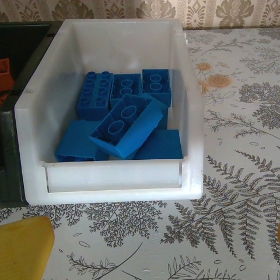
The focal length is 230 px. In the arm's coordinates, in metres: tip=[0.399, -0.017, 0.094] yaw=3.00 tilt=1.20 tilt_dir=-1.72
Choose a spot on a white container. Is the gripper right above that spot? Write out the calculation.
White container: pixel (115, 175)
Where the gripper would land: (165, 275)
Error right in the image ~ -0.034 m
Error up in the image ~ 0.051 m
Image right, in the arm's axes = (cos(yaw), sin(yaw)) = (cos(3.00), sin(3.00)) = (-0.990, 0.141)
Image up, in the arm's axes = (-sin(yaw), cos(yaw)) = (-0.141, -0.990)
Move = error right * image right + error up * image up = -0.034 * (-0.990, 0.141) + 0.051 * (-0.141, -0.990) = (0.026, -0.055) m
Goal = tip + move = (0.399, -0.017) + (0.026, -0.055) = (0.425, -0.072) m
Distance to move = sqrt(0.026**2 + (-0.055)**2) = 0.061 m
Lined up (within 0.02 m)? 0.061 >= 0.02, so no
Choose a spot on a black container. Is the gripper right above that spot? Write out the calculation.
Black container: pixel (3, 189)
Where the gripper would land: (165, 275)
Error right in the image ~ -0.108 m
Error up in the image ~ 0.043 m
Image right, in the arm's axes = (cos(yaw), sin(yaw)) = (cos(3.00), sin(3.00)) = (-0.990, 0.141)
Image up, in the arm's axes = (-sin(yaw), cos(yaw)) = (-0.141, -0.990)
Move = error right * image right + error up * image up = -0.108 * (-0.990, 0.141) + 0.043 * (-0.141, -0.990) = (0.101, -0.058) m
Goal = tip + move = (0.399, -0.017) + (0.101, -0.058) = (0.500, -0.075) m
Distance to move = sqrt(0.101**2 + (-0.058)**2) = 0.116 m
Lined up (within 0.02 m)? 0.116 >= 0.02, so no
